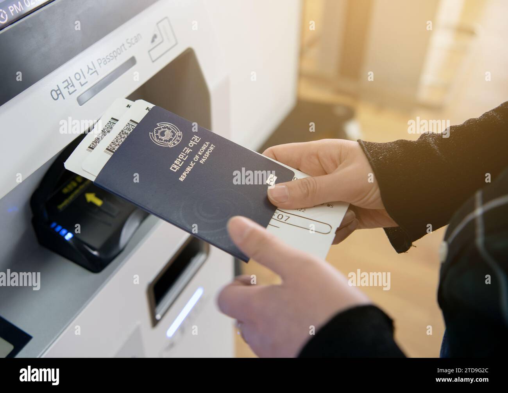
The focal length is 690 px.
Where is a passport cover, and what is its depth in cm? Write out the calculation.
Pixel: (190, 177)
Opposite edges: (116, 152), (274, 206)
Apparent size = √((274 - 116)² + (206 - 152)²) = 167 px
Actual size ≈ 11.8 cm
Distance from the camera = focal length · actual size / apparent size = 690 · 11.8 / 167 = 48.8 cm
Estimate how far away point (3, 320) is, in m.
0.51
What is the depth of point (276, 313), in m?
0.42
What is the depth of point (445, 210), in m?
0.51
